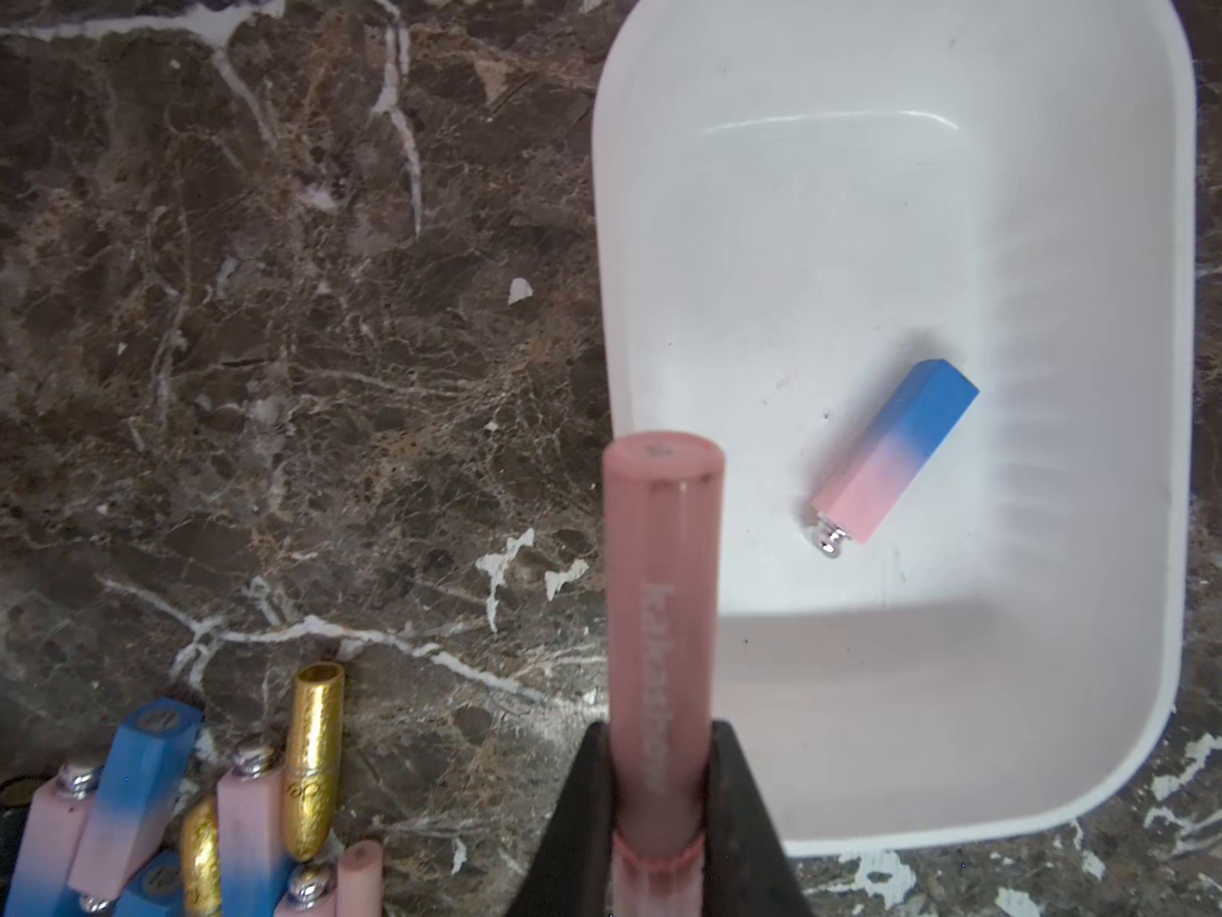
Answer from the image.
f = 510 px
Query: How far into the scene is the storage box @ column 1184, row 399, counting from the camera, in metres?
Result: 0.147 m
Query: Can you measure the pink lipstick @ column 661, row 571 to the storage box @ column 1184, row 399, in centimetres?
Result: 17.4 cm
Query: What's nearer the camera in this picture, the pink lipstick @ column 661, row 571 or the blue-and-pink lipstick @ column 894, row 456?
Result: the pink lipstick
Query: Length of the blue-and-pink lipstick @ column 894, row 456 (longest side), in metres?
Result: 0.079 m
